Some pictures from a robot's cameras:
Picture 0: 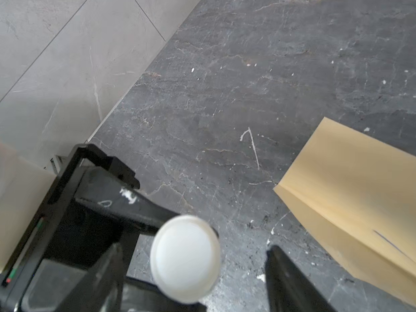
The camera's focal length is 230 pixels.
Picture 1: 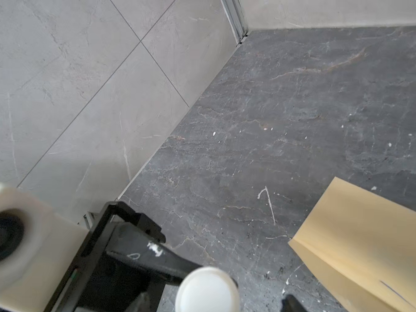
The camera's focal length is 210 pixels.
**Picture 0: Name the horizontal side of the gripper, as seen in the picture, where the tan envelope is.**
right

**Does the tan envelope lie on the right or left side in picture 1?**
right

